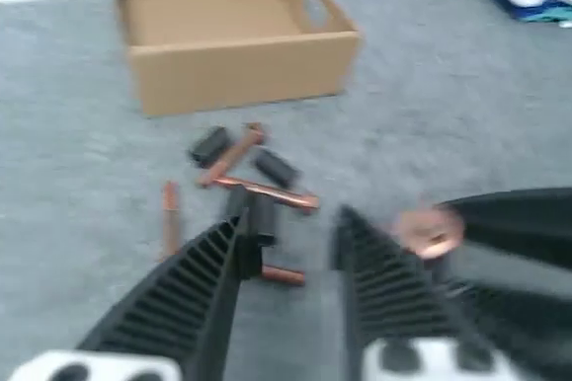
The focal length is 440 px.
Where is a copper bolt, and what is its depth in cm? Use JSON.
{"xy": [253, 136], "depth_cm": 35.9}
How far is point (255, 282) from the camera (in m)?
0.290
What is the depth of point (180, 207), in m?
0.317
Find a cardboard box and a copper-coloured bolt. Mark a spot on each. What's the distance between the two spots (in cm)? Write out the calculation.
Cardboard box: pixel (231, 25), depth ≈ 47.2 cm
Copper-coloured bolt: pixel (290, 277), depth ≈ 28.8 cm
Offset across the image ≈ 22.1 cm
Depth offset = 47.2 − 28.8 = 18.4 cm
Total distance = √(offset across the image² + depth offset²) = √(22.1² + 18.4²) = 28.8 cm
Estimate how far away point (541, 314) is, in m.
0.134
